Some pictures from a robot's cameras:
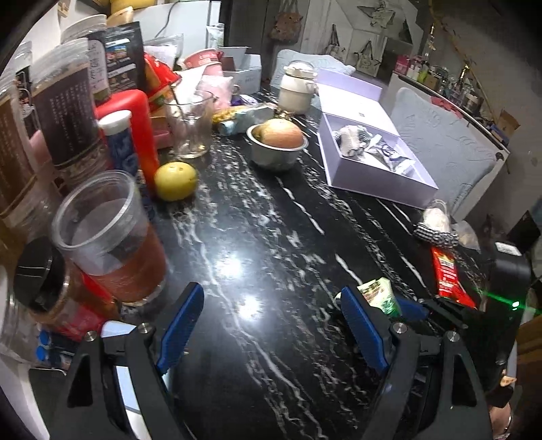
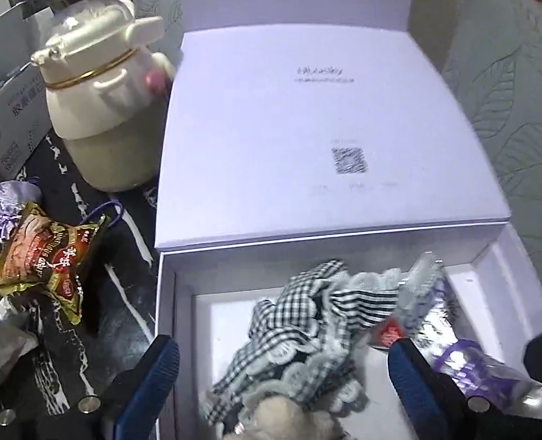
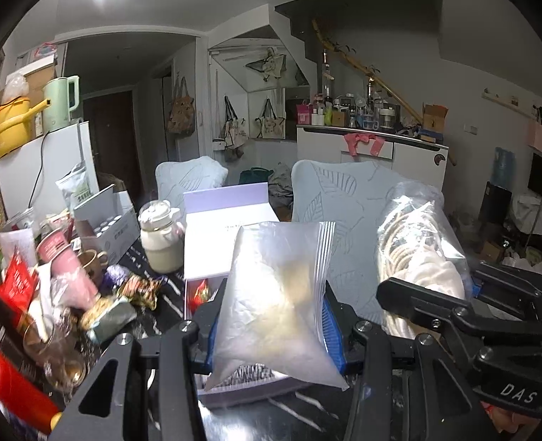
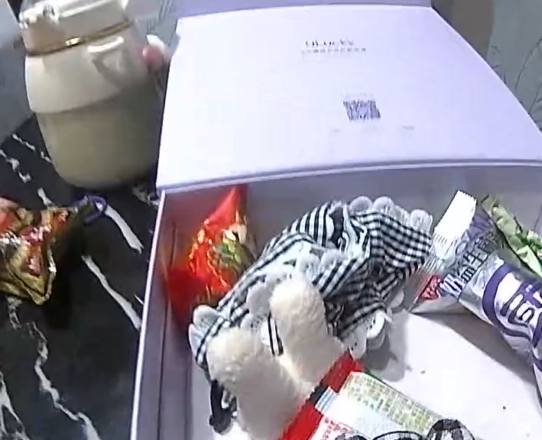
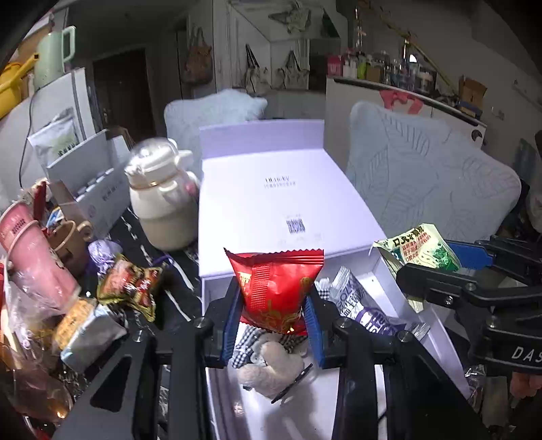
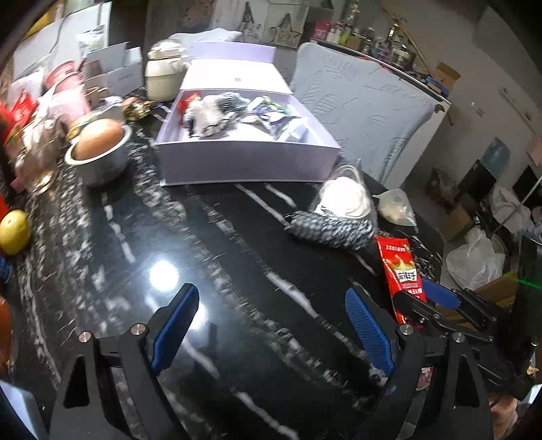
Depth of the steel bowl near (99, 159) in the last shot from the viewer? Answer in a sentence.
The camera sees the steel bowl near (99, 159) in the last shot at a depth of 16.7 centimeters.
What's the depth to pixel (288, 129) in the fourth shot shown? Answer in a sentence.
The range from the camera to pixel (288, 129) in the fourth shot shown is 25.1 centimeters.
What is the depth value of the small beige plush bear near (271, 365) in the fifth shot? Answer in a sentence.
The range from the camera to the small beige plush bear near (271, 365) in the fifth shot is 13.5 centimeters.
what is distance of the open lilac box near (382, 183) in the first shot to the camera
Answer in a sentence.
The range from the camera to the open lilac box near (382, 183) in the first shot is 31.0 centimeters.
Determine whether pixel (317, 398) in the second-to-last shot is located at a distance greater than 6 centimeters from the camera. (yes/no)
yes
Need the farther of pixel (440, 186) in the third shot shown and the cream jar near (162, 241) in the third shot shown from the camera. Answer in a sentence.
Of pixel (440, 186) in the third shot shown and the cream jar near (162, 241) in the third shot shown, the more distant from the viewpoint is pixel (440, 186) in the third shot shown.
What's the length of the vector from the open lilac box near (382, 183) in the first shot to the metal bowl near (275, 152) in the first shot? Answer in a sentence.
The estimated distance from the metal bowl near (275, 152) in the first shot to the open lilac box near (382, 183) in the first shot is 18.7 centimeters.
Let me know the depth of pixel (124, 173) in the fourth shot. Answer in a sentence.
The photo places pixel (124, 173) in the fourth shot at a depth of 33.7 centimeters.
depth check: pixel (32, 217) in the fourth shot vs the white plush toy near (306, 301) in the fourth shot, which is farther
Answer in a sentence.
Of the two, pixel (32, 217) in the fourth shot and the white plush toy near (306, 301) in the fourth shot, the farther is pixel (32, 217) in the fourth shot.
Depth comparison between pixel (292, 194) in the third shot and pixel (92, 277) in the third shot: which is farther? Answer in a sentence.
For pixel (292, 194) in the third shot versus pixel (92, 277) in the third shot, the deeper object is pixel (292, 194) in the third shot.
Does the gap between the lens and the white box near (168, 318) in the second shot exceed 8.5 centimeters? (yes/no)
yes
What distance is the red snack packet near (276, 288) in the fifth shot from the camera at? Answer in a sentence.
The distance from the camera to the red snack packet near (276, 288) in the fifth shot is 9.5 centimeters.
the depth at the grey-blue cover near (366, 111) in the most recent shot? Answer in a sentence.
The distance between the camera and the grey-blue cover near (366, 111) in the most recent shot comes out to 47.8 centimeters.
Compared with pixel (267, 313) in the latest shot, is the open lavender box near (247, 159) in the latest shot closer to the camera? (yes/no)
no
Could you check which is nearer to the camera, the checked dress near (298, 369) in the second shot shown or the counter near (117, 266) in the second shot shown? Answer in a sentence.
Between the checked dress near (298, 369) in the second shot shown and the counter near (117, 266) in the second shot shown, the one closer to the camera is the checked dress.
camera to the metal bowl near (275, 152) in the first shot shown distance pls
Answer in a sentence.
The metal bowl near (275, 152) in the first shot shown is at a depth of 29.0 centimeters.
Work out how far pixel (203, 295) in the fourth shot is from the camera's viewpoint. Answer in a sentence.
Pixel (203, 295) in the fourth shot sits 18.9 centimeters from the camera.
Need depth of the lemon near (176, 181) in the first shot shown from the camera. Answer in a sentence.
From the look of it, the lemon near (176, 181) in the first shot shown is 23.5 centimeters from the camera.
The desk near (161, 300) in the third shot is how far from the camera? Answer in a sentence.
The camera is separated from the desk near (161, 300) in the third shot by 39.0 centimeters.
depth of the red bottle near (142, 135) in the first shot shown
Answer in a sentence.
Looking through the camera, the red bottle near (142, 135) in the first shot shown is about 19.9 centimeters away.
